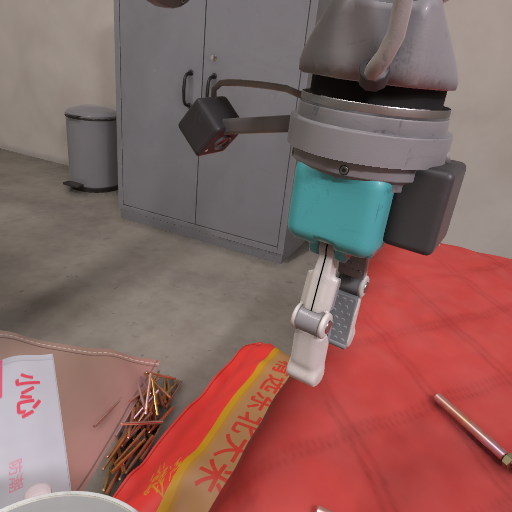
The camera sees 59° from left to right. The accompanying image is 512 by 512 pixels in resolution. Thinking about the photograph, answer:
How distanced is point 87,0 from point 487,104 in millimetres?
1833

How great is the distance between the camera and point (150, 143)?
5.675ft

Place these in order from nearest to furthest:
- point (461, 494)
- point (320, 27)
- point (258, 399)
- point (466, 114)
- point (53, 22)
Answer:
point (320, 27)
point (461, 494)
point (258, 399)
point (466, 114)
point (53, 22)

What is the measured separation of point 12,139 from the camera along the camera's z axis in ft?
8.789

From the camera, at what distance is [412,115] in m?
0.168

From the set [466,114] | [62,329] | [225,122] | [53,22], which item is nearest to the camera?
[225,122]

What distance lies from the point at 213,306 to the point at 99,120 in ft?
3.880

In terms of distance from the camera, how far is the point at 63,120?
8.083 ft

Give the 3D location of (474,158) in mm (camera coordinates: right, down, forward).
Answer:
(812, -362, 1688)

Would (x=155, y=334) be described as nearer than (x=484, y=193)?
Yes

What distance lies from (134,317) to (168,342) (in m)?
0.151

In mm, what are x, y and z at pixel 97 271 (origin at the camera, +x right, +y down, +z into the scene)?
(-518, 51, 1483)

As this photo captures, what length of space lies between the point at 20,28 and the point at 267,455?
2735 mm

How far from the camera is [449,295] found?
23.39 inches

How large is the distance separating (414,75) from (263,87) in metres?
0.085

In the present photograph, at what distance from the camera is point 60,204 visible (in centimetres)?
199.9

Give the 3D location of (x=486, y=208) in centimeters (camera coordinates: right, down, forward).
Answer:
(87.8, -18.1, 172.9)

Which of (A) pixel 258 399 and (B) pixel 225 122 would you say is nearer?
(B) pixel 225 122

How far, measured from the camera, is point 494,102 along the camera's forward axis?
5.252 feet

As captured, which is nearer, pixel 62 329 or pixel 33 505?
pixel 33 505

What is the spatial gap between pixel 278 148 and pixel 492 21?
2.744ft

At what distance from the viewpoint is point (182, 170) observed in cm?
171.0

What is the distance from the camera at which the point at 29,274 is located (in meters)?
1.420
